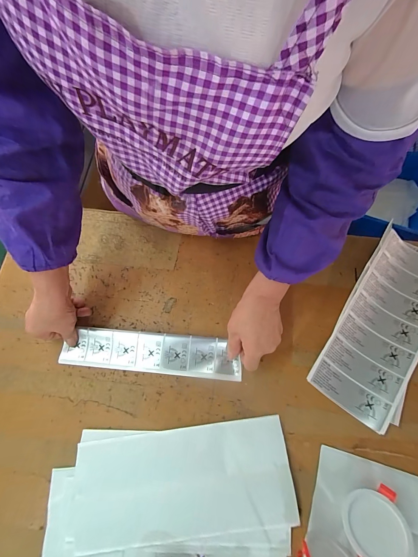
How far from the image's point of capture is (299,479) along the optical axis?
34.8cm

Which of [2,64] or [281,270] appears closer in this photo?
[2,64]

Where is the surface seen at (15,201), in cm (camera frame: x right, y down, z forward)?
(-21.3, -8.5, 27.7)

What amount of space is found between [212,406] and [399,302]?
0.346 meters

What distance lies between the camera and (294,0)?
0.131 metres

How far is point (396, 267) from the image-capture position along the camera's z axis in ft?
1.415

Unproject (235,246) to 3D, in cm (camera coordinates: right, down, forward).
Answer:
(4.8, -5.8, 46.3)

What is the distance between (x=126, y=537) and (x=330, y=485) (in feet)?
0.913

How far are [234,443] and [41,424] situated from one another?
0.294 metres

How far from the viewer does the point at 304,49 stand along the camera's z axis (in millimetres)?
141

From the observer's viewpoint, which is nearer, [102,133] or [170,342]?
[102,133]

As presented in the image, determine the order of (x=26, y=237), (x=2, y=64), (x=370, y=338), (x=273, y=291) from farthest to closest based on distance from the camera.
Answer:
(x=370, y=338), (x=273, y=291), (x=26, y=237), (x=2, y=64)

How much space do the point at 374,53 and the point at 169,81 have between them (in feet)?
0.450

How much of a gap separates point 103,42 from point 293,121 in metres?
0.130

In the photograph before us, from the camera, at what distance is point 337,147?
259 mm

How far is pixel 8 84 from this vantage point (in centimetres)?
20.7

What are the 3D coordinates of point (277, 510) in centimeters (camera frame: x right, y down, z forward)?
(9.0, 30.6, 33.2)

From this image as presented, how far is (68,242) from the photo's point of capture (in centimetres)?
32.3

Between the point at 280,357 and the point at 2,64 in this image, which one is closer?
the point at 2,64

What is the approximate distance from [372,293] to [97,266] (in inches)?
18.72

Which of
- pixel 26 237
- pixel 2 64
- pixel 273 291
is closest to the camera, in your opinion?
pixel 2 64

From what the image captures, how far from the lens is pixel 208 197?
0.325 m

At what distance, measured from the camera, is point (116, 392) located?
39.1cm
